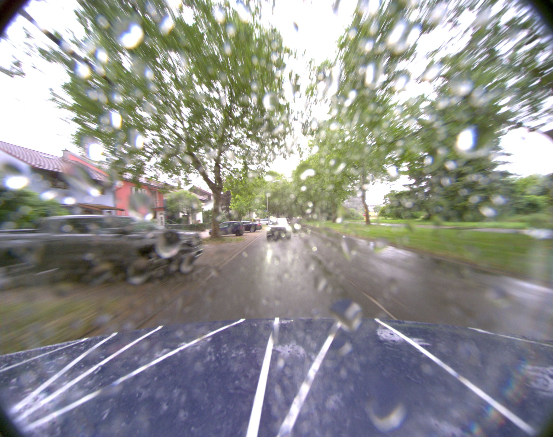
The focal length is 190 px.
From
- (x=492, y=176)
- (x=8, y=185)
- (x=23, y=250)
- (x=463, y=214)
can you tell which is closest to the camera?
(x=23, y=250)

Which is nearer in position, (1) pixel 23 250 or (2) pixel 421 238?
(1) pixel 23 250

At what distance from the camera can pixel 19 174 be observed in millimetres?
13861

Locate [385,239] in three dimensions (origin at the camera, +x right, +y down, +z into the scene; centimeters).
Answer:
(620, 109, 1119)

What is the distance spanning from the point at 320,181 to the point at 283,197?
67.4 feet

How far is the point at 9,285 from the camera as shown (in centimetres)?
474

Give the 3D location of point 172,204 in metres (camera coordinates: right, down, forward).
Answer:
(-13.51, -2.13, 24.98)

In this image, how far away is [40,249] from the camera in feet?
15.7

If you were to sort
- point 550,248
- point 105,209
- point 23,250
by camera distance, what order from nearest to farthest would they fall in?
point 23,250 → point 550,248 → point 105,209

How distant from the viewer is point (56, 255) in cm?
484

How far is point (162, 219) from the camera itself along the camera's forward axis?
90.4 feet

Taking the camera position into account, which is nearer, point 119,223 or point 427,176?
point 119,223

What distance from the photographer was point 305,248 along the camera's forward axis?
34.0ft

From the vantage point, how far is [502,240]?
792 cm

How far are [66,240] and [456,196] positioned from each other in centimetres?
3481

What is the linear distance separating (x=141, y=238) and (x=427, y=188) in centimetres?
3708

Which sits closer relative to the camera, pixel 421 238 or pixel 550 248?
pixel 550 248

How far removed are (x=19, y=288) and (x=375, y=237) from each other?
1487 centimetres

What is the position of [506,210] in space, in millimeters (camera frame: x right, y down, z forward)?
(32215, -1369, 27368)

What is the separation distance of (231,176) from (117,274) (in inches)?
541

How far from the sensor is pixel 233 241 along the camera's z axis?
1406cm

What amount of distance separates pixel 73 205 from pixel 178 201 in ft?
32.2

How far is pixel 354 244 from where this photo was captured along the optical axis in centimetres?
1098
